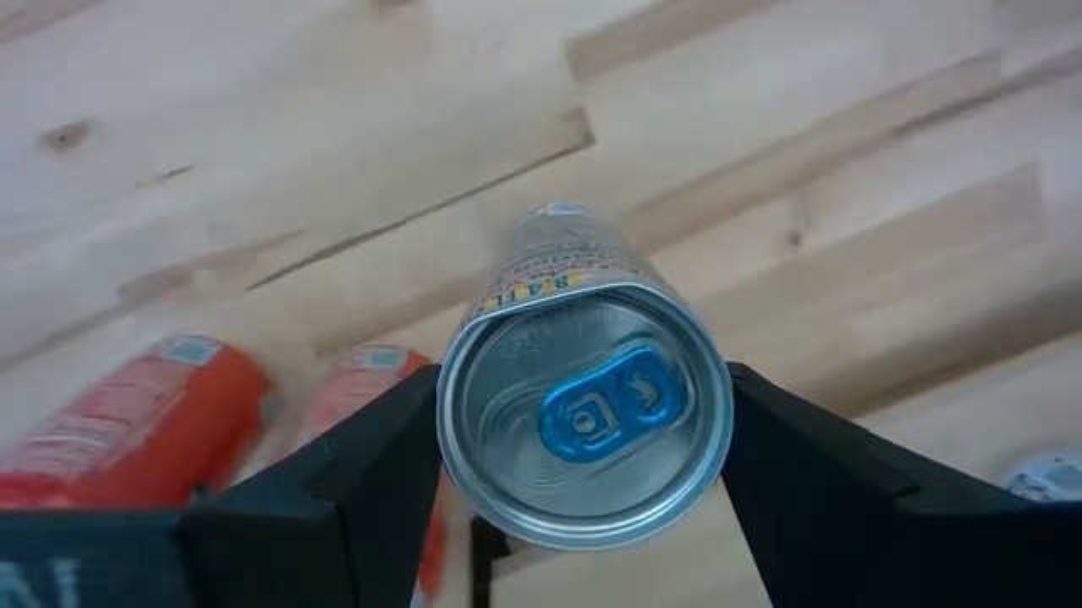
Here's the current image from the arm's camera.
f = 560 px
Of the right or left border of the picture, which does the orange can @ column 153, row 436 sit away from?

right

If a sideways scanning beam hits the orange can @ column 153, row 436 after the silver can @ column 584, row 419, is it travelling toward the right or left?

left

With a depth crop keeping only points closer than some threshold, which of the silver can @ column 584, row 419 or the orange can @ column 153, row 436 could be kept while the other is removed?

the silver can

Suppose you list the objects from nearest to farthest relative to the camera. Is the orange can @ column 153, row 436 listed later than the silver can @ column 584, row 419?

yes

